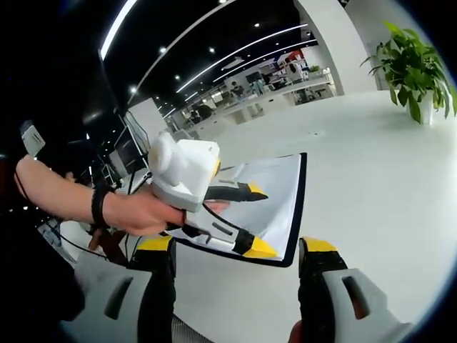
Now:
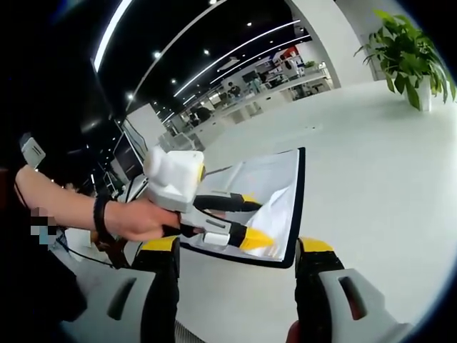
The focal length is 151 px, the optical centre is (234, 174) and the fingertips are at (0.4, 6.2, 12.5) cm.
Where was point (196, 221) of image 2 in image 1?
[201, 223]
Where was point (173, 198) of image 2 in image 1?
[182, 196]
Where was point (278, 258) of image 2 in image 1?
[278, 257]
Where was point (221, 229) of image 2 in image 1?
[227, 236]
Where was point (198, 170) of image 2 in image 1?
[214, 166]
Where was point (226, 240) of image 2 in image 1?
[231, 247]
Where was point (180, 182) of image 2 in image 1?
[192, 178]
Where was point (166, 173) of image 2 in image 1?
[176, 167]
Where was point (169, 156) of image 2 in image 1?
[180, 147]
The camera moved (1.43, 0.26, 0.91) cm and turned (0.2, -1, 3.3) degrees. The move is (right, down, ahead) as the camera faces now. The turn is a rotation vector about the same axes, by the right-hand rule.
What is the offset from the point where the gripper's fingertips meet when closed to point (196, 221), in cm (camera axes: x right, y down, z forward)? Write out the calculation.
In image 1: (201, 223)
Lens distortion: too large to triangulate
Depth ≈ 17.8 cm
Right of the camera ≈ -4.7 cm
Down from the camera ≈ 5.8 cm
Offset = (right, down, depth) - fingertips = (-4.7, 5.8, 17.8) - (0.4, 6.2, 12.5) = (-5.1, -0.4, 5.3) cm
Between the fingers? no
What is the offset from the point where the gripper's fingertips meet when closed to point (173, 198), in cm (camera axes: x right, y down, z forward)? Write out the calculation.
In image 1: (182, 196)
Lens distortion: too large to triangulate
Depth ≈ 16.7 cm
Right of the camera ≈ -7.1 cm
Down from the camera ≈ 2.8 cm
Offset = (right, down, depth) - fingertips = (-7.1, 2.8, 16.7) - (0.4, 6.2, 12.5) = (-7.5, -3.4, 4.2) cm
Between the fingers? no
